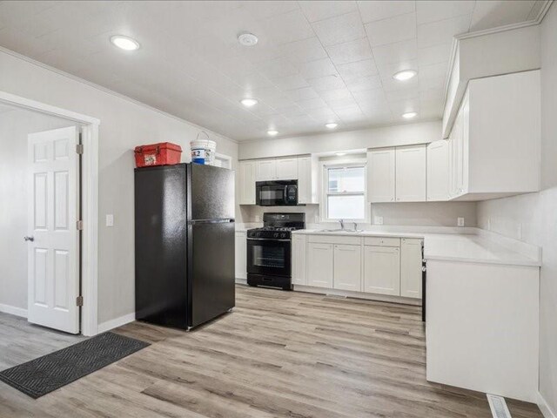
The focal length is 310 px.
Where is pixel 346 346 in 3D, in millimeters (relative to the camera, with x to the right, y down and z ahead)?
(634, 1271, 2857)

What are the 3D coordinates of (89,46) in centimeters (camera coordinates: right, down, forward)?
(-145, -124, 236)

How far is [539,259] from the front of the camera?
6.46ft

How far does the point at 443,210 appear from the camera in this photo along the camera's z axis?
4488mm

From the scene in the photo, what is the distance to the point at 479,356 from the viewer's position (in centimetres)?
213

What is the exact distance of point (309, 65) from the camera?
267 centimetres

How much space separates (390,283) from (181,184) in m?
3.01

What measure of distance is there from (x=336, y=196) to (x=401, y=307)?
81.8 inches

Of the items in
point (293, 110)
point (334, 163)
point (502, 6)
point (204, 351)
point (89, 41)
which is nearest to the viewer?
point (502, 6)

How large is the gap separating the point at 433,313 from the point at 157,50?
290 cm

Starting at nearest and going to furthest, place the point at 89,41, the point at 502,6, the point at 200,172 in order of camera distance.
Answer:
1. the point at 502,6
2. the point at 89,41
3. the point at 200,172

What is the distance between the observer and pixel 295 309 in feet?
12.9

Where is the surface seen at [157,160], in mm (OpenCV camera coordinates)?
(-1320, -525, 3350)

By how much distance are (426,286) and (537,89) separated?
4.97 feet

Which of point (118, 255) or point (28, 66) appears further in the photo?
point (118, 255)

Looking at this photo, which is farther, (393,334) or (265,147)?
(265,147)

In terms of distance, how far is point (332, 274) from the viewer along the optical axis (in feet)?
15.0

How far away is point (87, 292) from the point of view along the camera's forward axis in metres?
3.05

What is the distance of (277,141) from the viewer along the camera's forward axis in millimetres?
5383

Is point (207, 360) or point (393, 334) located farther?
point (393, 334)

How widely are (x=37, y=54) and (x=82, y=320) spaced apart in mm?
2425

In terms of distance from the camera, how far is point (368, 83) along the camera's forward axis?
3.03 metres

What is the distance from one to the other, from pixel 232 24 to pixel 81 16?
0.97 m
